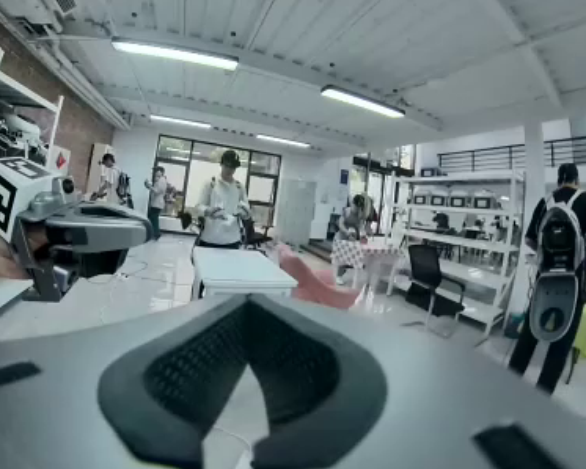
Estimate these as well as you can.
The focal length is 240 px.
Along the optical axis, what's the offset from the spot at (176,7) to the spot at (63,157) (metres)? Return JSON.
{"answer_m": 0.43}
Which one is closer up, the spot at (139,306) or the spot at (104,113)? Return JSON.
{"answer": "spot at (139,306)"}
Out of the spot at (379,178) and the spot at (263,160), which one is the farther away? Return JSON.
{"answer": "spot at (379,178)"}
